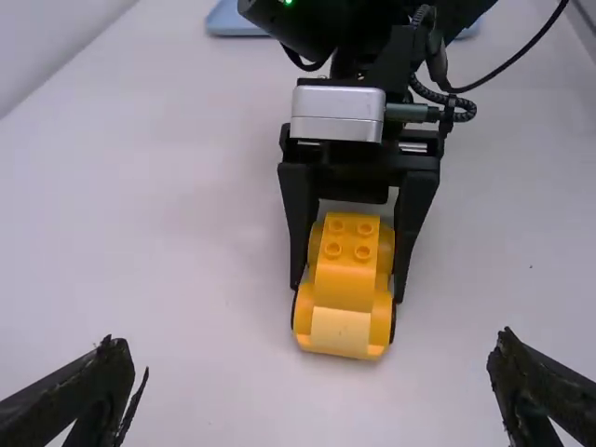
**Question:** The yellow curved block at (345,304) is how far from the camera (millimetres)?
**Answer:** I'd say 204 mm.

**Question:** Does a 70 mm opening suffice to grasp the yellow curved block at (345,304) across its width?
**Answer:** yep

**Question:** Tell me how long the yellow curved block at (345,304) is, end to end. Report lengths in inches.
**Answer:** Around 3.3 in long.

